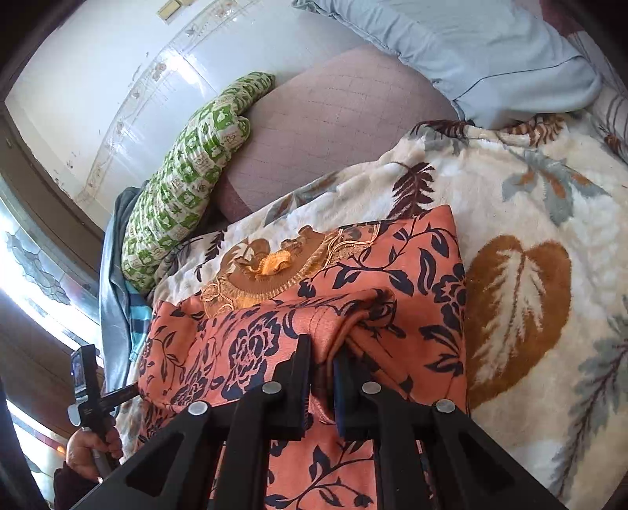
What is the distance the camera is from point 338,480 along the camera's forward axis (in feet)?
0.414

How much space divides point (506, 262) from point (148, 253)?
63.2 centimetres

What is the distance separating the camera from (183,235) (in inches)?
18.43

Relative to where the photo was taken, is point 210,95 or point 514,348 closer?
point 514,348

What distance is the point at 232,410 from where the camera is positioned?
2.66 inches

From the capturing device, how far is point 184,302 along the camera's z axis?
14.86 inches

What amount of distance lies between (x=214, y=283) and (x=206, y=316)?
53mm

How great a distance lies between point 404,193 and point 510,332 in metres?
0.200

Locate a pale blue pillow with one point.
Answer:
[491,51]

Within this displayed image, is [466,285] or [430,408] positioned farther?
[466,285]

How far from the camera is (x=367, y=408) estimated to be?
7.1 centimetres

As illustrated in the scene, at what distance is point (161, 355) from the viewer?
11.31 inches

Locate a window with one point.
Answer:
(24, 266)

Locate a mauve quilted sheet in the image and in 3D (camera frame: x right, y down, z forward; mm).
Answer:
(333,128), at (26, -254, 359)

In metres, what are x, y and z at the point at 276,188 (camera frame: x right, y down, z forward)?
(-0.082, -0.171, 0.443)

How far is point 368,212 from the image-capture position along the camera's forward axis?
0.285m

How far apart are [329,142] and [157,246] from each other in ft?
1.391

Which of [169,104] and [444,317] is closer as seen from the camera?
[444,317]

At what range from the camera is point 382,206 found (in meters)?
0.277

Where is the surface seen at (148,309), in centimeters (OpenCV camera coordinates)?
(-41.2, 8.1, 47.8)

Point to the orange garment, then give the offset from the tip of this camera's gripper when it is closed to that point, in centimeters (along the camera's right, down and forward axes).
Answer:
(325, 317), offset (0.2, -1.6, -0.9)
